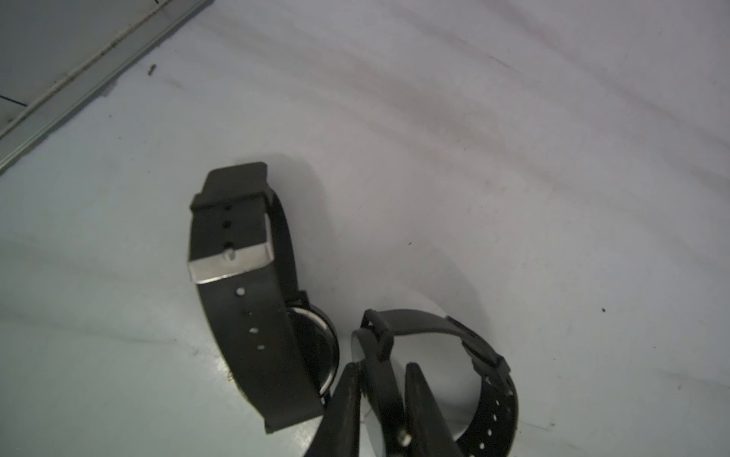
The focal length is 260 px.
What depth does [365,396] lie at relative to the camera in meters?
0.10

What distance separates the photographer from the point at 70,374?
0.581 feet

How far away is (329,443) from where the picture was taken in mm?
60

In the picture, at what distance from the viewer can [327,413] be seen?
0.07 metres

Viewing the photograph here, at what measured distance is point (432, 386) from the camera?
20.6 centimetres

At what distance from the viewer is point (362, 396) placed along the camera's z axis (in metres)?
0.10
